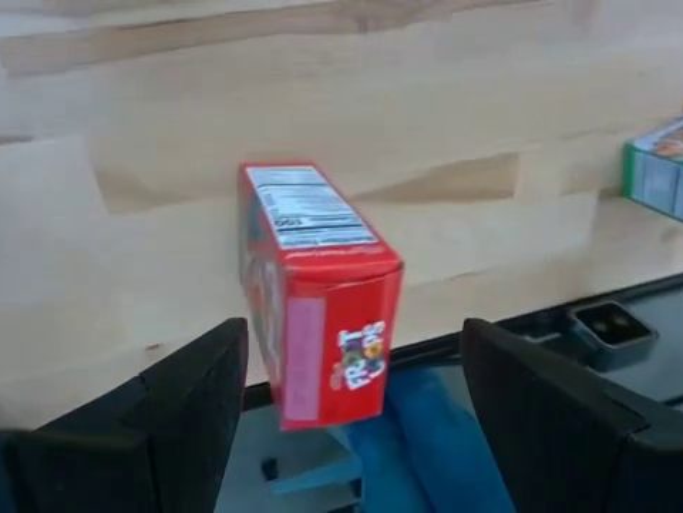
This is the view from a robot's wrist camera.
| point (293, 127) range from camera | 24.7 centimeters |
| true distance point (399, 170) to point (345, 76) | 6.4 centimeters |
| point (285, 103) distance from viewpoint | 24.1 centimeters |
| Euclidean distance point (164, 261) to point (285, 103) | 11.1 centimeters |
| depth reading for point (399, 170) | 27.8 centimeters |
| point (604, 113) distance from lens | 30.5 centimeters |
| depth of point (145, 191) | 23.8 centimeters |
